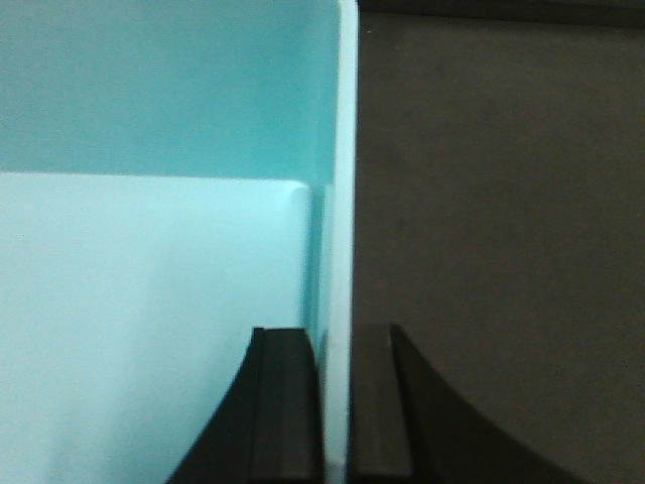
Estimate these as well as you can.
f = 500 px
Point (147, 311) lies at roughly 21 cm from the camera.
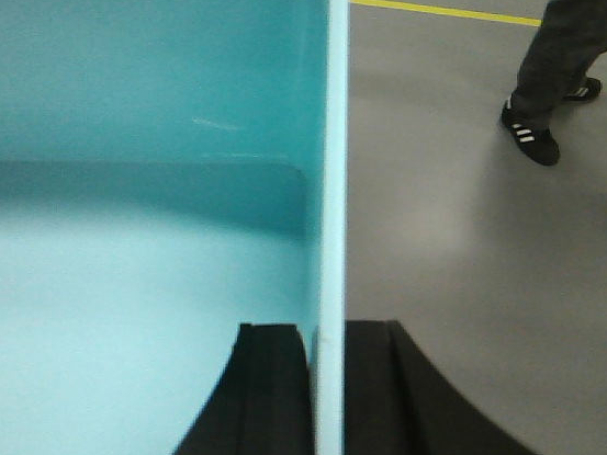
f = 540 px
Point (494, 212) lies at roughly 155 cm from the camera.
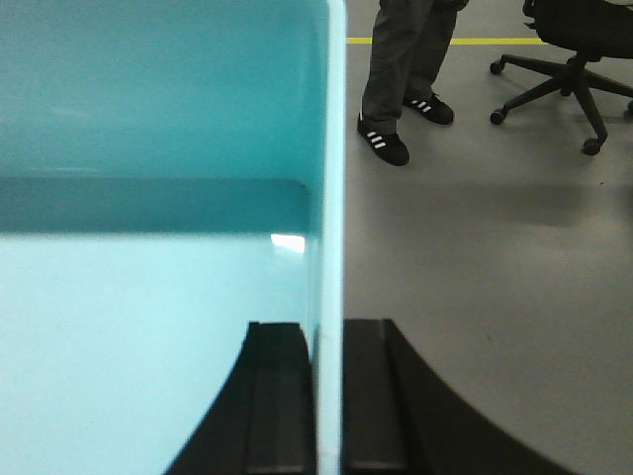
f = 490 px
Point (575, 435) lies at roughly 117 cm from the camera.
